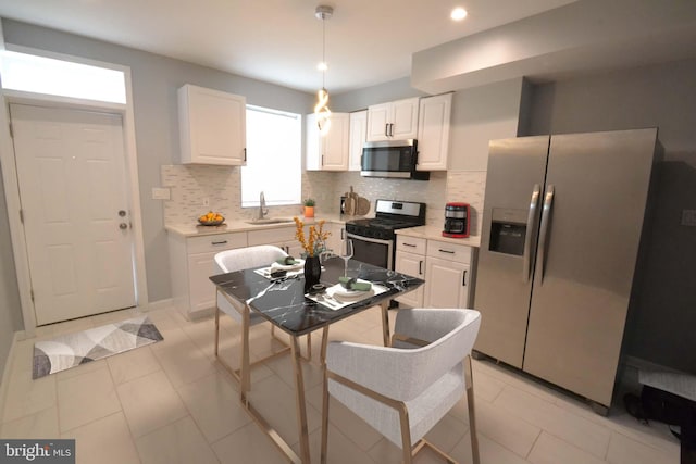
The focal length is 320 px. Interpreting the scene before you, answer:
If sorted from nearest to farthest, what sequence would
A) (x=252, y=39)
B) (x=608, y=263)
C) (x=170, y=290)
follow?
1. (x=608, y=263)
2. (x=252, y=39)
3. (x=170, y=290)

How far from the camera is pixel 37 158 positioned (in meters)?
2.78

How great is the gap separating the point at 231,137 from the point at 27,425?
2.75 metres

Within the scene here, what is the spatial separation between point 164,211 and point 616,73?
4.26 metres

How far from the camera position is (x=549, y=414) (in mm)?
2033

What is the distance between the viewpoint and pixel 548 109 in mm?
2795

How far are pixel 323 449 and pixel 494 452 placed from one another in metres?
0.95

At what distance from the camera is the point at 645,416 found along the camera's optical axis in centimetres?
197

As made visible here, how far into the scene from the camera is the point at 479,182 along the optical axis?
3.13 m

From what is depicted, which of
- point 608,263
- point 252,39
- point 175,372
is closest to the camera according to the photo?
point 608,263

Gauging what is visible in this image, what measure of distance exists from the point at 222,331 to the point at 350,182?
2.63m

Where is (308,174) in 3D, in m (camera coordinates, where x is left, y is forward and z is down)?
(0.58, 4.59, -0.84)

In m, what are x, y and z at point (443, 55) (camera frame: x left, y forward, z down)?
(-0.84, 2.79, -1.55)

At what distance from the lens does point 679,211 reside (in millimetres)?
2316

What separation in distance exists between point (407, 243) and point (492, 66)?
169 cm

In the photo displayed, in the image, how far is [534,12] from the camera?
221 cm

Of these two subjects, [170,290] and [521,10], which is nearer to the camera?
[521,10]

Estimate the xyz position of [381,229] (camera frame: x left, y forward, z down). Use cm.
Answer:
(-36, 341, -2)

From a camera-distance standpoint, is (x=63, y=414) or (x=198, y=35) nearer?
(x=63, y=414)

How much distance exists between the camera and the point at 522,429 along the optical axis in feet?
6.22

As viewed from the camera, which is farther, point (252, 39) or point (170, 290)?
point (170, 290)

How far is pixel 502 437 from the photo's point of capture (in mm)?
1830

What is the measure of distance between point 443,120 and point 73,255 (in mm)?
3847
